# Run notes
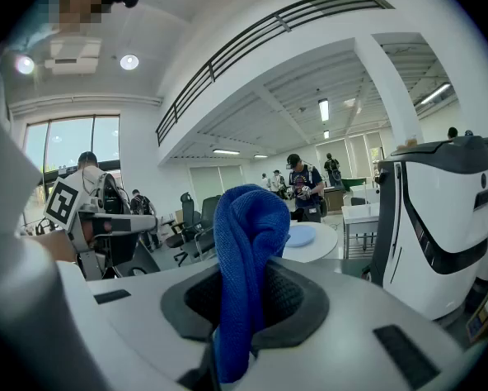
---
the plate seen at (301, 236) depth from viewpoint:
0.72 meters
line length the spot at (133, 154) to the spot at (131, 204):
1.74 meters
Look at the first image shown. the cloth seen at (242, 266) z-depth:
0.08 meters
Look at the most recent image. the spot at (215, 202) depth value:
1.66 meters
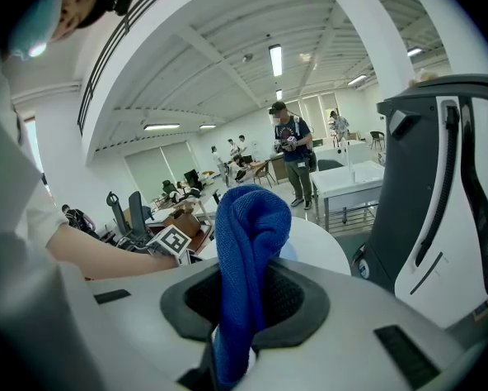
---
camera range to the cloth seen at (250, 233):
0.09 meters
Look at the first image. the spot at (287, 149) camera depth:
5.41 meters
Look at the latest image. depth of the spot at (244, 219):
0.09 meters
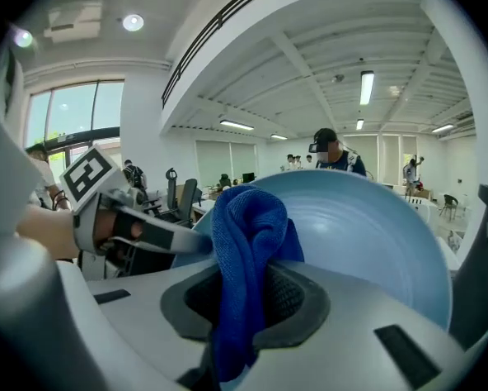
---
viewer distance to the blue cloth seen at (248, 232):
0.09 meters
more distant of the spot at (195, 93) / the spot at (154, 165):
The spot at (154, 165)
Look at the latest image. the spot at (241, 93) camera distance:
2.18 meters
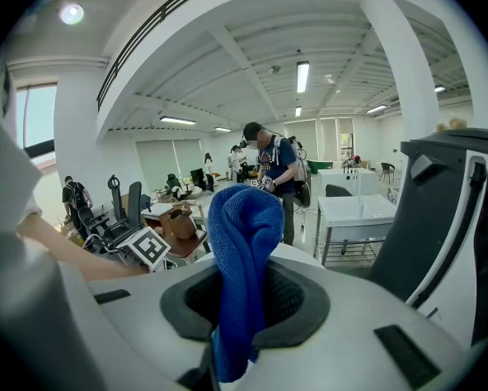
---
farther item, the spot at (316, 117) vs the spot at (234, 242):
The spot at (316, 117)
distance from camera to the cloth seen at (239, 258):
0.08 meters
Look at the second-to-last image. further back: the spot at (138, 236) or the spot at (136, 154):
The spot at (136, 154)
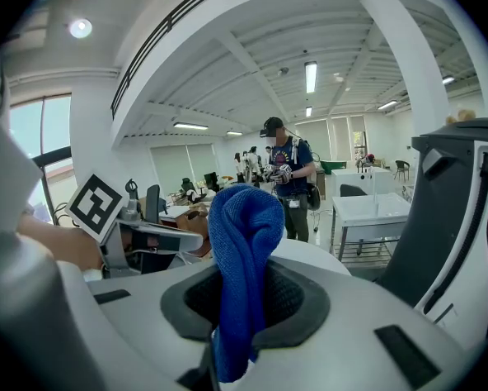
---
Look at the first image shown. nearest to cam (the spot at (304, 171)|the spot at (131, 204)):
The spot at (304, 171)
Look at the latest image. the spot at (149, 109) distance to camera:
1.86 meters
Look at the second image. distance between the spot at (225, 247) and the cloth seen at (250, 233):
0.02 meters
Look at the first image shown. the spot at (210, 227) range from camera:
1.47 meters
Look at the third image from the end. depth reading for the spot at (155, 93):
2.75 meters
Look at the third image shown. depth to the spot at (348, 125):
3.27 meters
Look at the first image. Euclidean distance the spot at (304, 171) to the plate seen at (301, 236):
1.21 meters
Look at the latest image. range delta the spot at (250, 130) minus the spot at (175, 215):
3.18 meters
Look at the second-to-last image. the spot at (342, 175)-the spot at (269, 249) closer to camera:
The spot at (269, 249)
